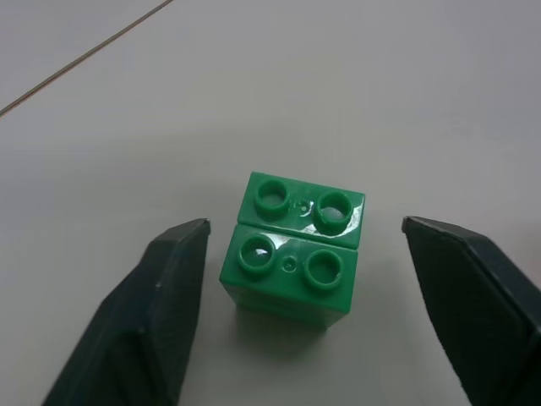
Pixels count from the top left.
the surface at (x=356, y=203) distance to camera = 9.1 cm
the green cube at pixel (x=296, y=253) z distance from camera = 8.5 cm
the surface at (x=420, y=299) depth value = 9.1 cm
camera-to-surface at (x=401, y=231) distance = 10.2 cm
